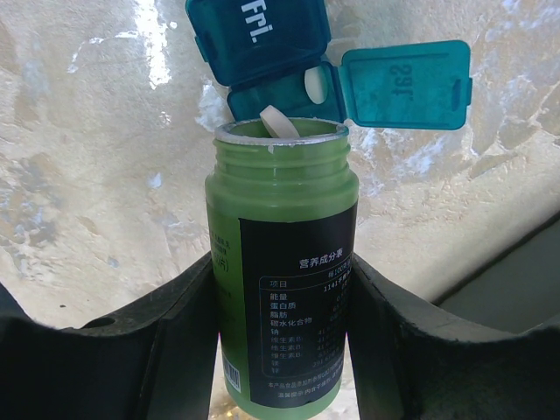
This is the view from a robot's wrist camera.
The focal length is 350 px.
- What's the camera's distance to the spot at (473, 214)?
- 7.7 inches
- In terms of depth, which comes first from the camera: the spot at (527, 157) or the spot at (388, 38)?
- The spot at (388, 38)
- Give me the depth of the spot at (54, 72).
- 5.1 inches
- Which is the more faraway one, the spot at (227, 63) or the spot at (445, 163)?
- The spot at (445, 163)
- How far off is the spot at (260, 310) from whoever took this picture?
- 4.1 inches
